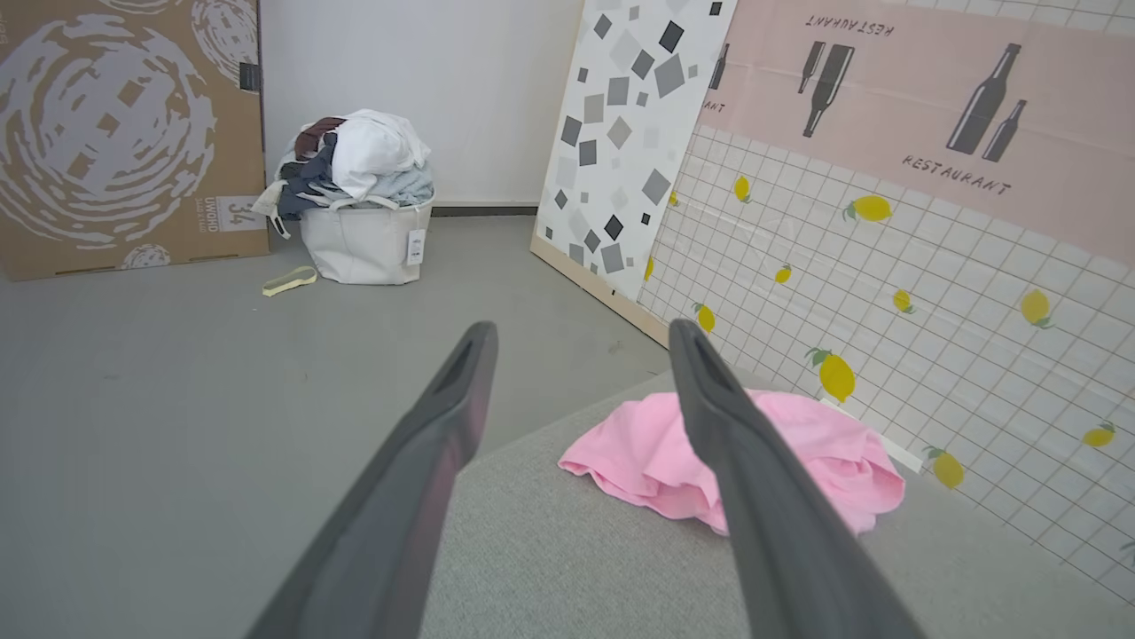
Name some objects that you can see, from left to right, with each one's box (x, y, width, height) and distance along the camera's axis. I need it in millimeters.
- pile of clothes: [253, 109, 181, 129], 1074 mm
- yellow strap: [262, 266, 55, 31], 1223 mm
- white laundry basket: [301, 198, 133, 87], 1204 mm
- white patterned board: [537, 0, 198, 299], 1198 mm
- pink cloth: [559, 390, 345, 144], 349 mm

